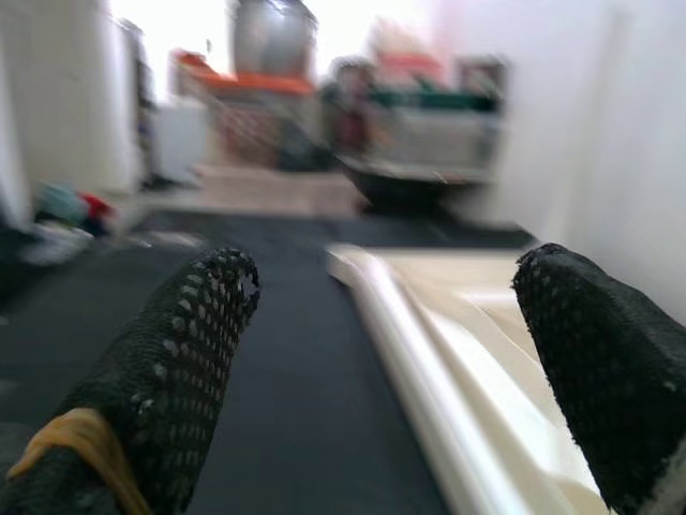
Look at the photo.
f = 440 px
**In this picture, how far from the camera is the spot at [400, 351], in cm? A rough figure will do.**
42 cm

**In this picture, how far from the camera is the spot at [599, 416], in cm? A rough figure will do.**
7 cm

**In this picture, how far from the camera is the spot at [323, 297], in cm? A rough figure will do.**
58 cm

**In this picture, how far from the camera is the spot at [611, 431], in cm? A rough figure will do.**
7 cm

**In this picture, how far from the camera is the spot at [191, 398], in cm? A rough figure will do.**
7 cm

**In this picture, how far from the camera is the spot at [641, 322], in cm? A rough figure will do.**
7 cm

